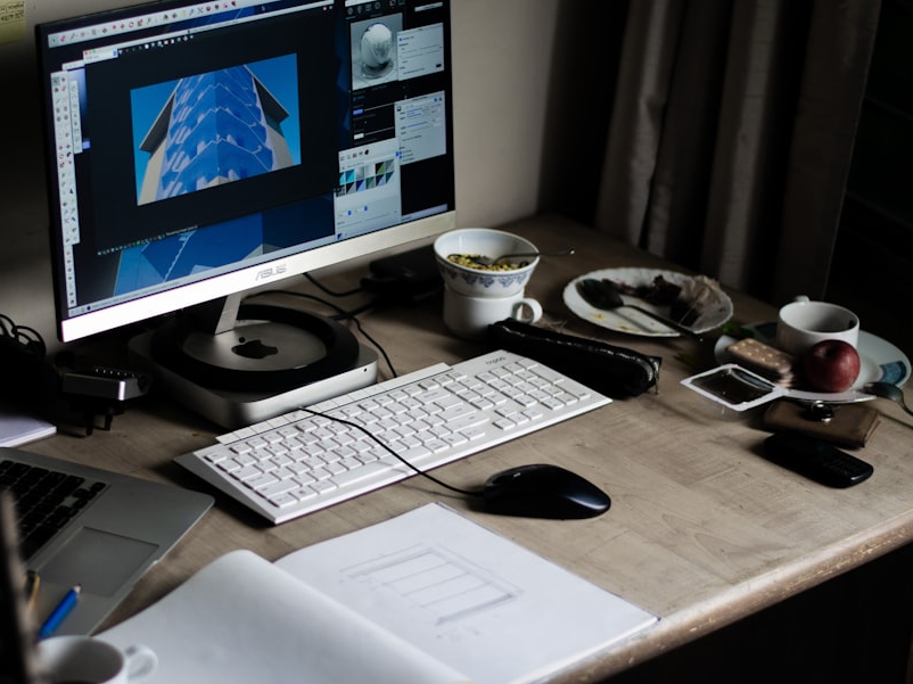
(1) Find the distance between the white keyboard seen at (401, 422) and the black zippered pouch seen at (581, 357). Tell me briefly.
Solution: Estimated: 0.7 ft.
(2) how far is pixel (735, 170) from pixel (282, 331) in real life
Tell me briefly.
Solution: About 2.0 ft, straight-line.
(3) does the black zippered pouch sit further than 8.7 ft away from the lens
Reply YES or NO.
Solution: NO.
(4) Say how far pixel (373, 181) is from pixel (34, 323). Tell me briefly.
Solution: Straight line: 1.3 ft.
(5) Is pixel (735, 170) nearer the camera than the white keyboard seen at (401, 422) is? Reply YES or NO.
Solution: NO.
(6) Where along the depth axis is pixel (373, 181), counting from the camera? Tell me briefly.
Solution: Pixel (373, 181) sits about 6.9 ft away.
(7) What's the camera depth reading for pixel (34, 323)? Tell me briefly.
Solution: Approximately 7.0 ft.
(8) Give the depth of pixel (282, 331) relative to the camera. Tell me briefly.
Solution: Looks like 6.9 ft.
